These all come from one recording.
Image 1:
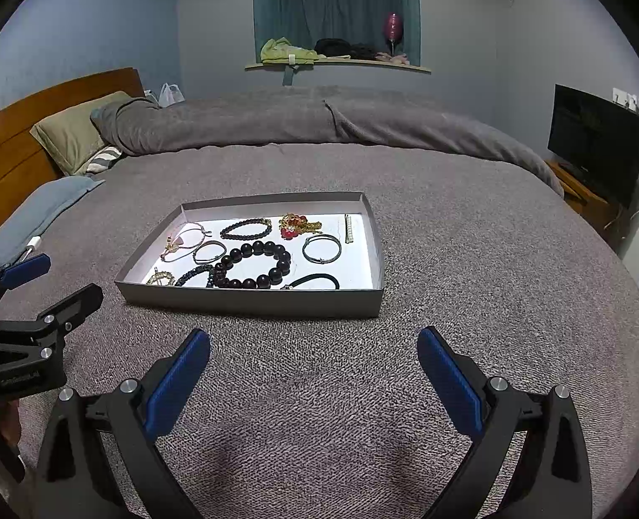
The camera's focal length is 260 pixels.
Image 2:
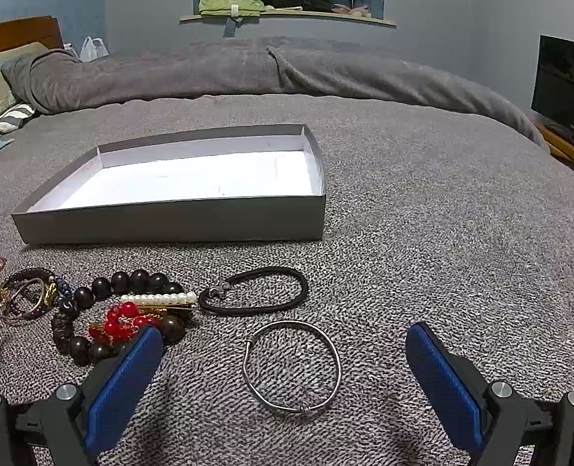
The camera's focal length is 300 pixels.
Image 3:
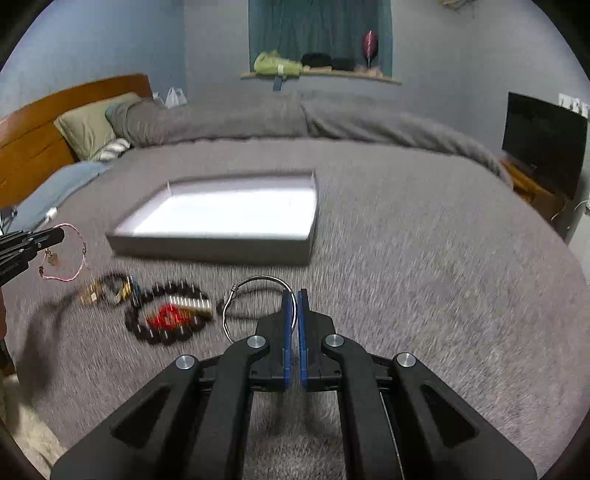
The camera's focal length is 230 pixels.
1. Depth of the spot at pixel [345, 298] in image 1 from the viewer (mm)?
Around 213 mm
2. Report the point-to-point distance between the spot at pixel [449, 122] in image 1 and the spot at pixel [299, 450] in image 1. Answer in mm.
Around 849 mm
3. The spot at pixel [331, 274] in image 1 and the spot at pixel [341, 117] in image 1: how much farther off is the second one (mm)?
Around 394 mm
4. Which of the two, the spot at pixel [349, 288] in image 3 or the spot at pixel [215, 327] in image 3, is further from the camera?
The spot at pixel [349, 288] in image 3
